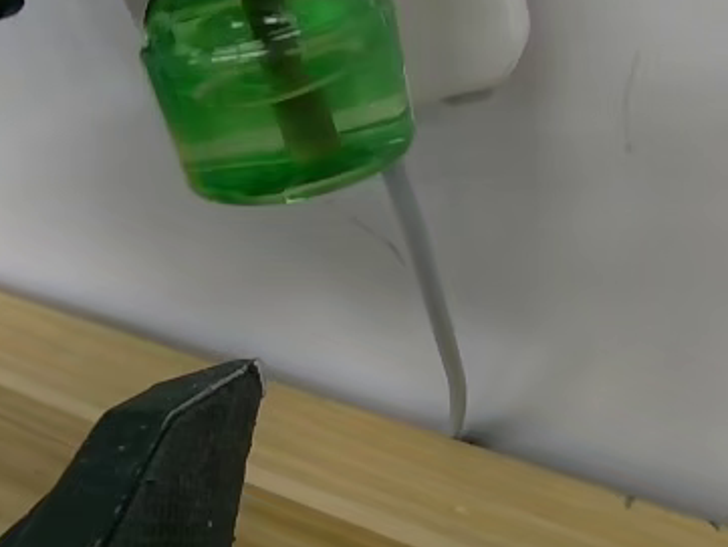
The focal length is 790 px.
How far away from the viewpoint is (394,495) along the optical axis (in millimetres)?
342

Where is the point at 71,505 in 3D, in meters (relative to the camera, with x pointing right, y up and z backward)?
(-0.024, -0.020, -0.069)

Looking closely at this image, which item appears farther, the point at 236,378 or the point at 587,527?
the point at 587,527

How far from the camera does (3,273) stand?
0.532 m

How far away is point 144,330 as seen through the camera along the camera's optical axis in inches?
19.35

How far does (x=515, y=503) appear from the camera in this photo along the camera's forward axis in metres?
0.327

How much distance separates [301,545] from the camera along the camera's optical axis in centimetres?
33.5

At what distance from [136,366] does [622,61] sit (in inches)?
11.74

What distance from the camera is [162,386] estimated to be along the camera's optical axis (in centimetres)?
9.3

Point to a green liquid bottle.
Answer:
(281, 75)

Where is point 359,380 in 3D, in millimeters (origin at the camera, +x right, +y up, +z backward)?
(-1, -55, -401)

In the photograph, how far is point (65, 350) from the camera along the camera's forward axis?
45.4 centimetres

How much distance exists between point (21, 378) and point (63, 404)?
0.038 meters

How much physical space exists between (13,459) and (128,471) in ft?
1.217

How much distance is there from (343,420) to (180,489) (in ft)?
0.979

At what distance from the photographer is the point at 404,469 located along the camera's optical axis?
1.148 ft
